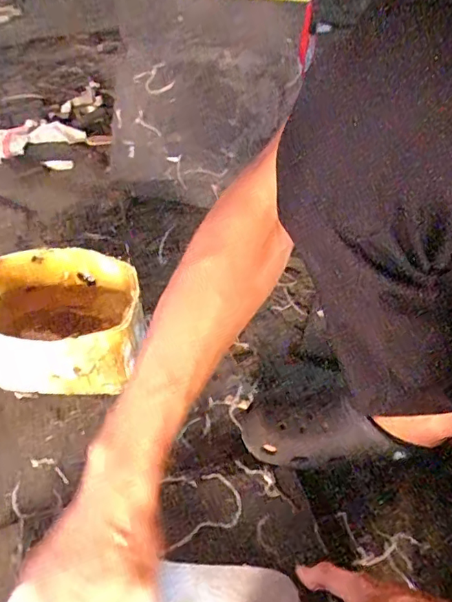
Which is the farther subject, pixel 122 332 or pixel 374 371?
pixel 374 371

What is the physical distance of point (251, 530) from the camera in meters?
0.52

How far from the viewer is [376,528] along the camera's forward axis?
51.7cm

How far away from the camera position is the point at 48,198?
2.869ft

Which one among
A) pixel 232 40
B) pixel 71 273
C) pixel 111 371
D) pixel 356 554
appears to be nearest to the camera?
pixel 356 554

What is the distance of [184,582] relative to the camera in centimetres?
44.9

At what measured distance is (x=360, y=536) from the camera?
0.52 meters

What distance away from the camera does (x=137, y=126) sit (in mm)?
883

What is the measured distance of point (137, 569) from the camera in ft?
1.16

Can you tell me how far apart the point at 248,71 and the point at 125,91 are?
21.2cm

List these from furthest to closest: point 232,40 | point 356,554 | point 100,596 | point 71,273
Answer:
point 232,40, point 71,273, point 356,554, point 100,596

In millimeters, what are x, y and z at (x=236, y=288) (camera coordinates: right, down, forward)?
(8, -10, 396)

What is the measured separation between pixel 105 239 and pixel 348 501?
53.4 cm

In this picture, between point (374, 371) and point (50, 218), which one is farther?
point (50, 218)

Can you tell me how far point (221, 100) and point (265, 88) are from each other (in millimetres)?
77

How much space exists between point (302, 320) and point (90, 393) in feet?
0.97

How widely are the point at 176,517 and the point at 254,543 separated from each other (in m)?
0.08

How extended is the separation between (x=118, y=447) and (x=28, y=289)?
13.24 inches

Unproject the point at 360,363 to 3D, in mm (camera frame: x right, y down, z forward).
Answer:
(174, 80, 659)

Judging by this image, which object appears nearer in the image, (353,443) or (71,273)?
(353,443)

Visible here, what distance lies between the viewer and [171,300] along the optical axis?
40.5cm

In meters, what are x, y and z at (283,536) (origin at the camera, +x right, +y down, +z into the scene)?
(0.058, 0.237, 0.519)

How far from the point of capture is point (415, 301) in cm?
68.9
